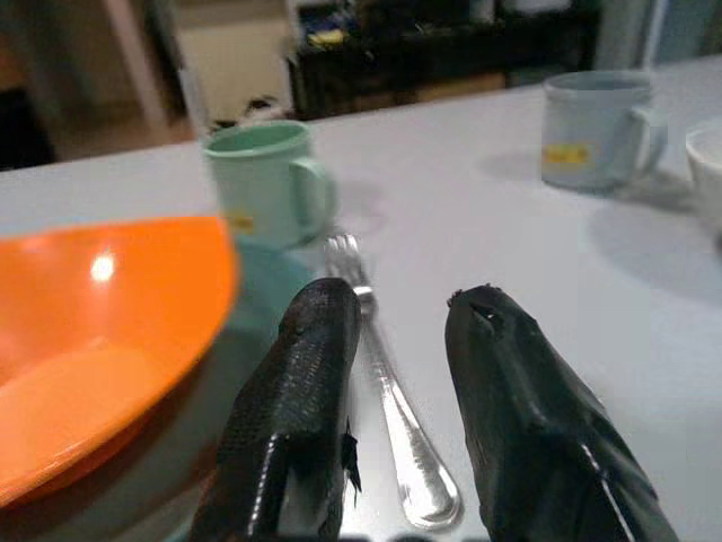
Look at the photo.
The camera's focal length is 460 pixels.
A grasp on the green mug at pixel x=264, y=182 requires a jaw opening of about 7.8 centimeters.
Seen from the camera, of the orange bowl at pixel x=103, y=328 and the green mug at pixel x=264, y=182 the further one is the green mug.
